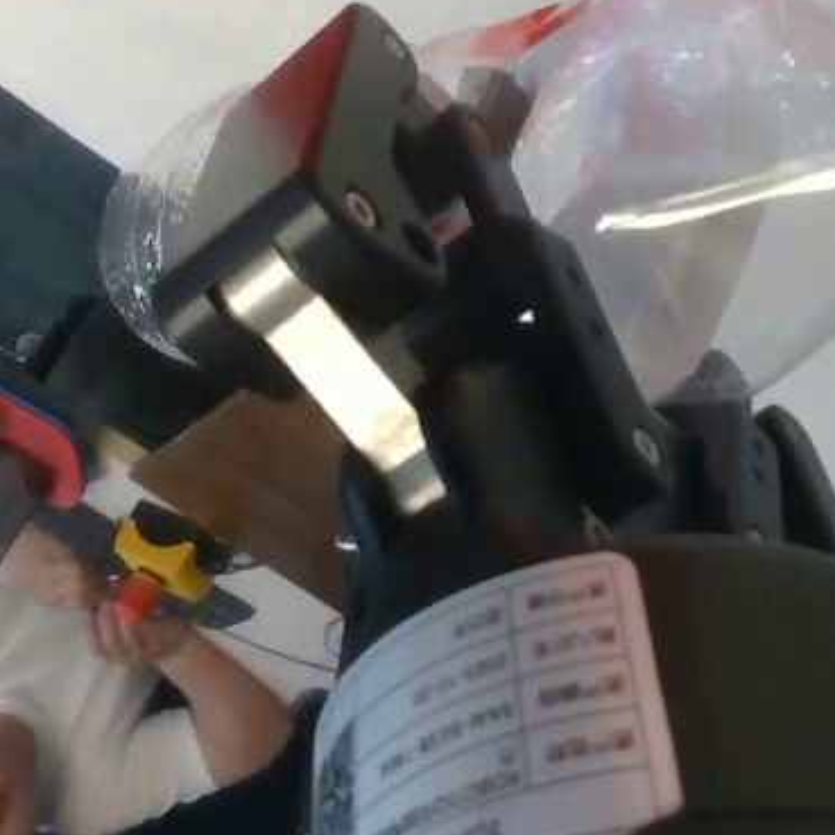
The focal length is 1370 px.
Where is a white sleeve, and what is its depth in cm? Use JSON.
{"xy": [125, 788], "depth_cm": 176.7}
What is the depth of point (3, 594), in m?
1.85
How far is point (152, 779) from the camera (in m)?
1.76
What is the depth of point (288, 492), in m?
1.05
